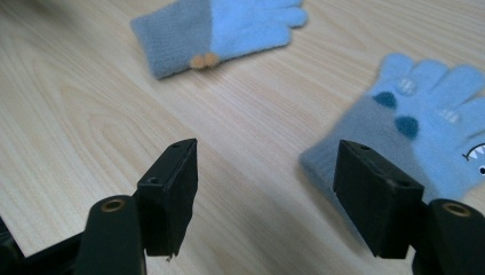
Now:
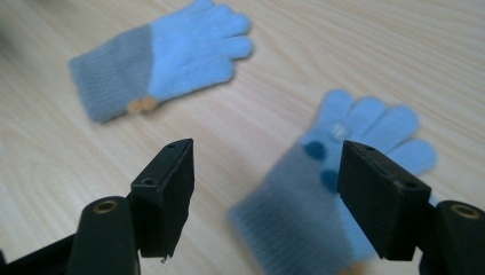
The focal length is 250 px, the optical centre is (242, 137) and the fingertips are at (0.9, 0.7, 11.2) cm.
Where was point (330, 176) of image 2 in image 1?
[405, 122]
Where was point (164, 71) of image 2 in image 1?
[224, 32]
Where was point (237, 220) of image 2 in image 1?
[305, 169]
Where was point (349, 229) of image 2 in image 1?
[430, 173]
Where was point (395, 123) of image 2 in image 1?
[462, 79]
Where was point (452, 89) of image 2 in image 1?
out of view
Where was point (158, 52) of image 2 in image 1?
[217, 16]
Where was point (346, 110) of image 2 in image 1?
[408, 69]
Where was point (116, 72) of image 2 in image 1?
[177, 31]
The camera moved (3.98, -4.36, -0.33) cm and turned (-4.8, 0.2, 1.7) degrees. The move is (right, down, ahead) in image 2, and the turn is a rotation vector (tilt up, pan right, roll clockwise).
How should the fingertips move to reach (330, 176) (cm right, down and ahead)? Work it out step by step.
In image 1: (405, 122)
Lens distortion: small
Without the rotation = (405, 122) rotated by (4.8, -0.2, -1.7) degrees = (404, 96)
Parallax in y = 96 - 176 = -80 px
Pixels from centre = 96 - 137 = -41 px
Depth = (focal length * move down - pixels from centre * move ahead) / parallax = (250 * (-4.36) - (-41) * (-0.33)) / (-80) = (-1090 - 13.53) / (-80) = -1103.53 / (-80) = 13.8 cm
Right of the camera = (x - centre x) * depth / focal length = (330 - 242) * 13.8 / 250 = 4.9 cm
Down from the camera = (y - centre y) * depth / focal length = (176 - 137) * 13.8 / 250 = 2.2 cm
From the fingertips = (right, down, depth) - fingertips = (4.9, 2.2, 13.8) - (0.9, 0.7, 11.2) = (4.0, 1.5, 2.6) cm
Between the fingers? no
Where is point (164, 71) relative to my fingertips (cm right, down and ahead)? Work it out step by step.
In image 1: (224, 32)
Lens distortion: small
Without the rotation = (224, 32) rotated by (4.8, -0.2, -1.7) degrees = (219, 7)
Parallax in y = 7 - 71 = -64 px
Pixels from centre = 7 - 137 = -130 px
Depth = (focal length * move down - pixels from centre * move ahead) / parallax = (250 * (-4.36) - (-130) * (-0.33)) / (-64) = (-1090 - 42.9) / (-64) = -1132.9 / (-64) = 17.7 cm
Right of the camera = (x - centre x) * depth / focal length = (164 - 242) * 17.7 / 250 = -5.5 cm
Down from the camera = (y - centre y) * depth / focal length = (71 - 137) * 17.7 / 250 = -4.7 cm
From the fingertips = (right, down, depth) - fingertips = (-5.5, -4.7, 17.7) - (0.9, 0.7, 11.2) = (-6.4, -5.4, 6.5) cm
Between the fingers? no
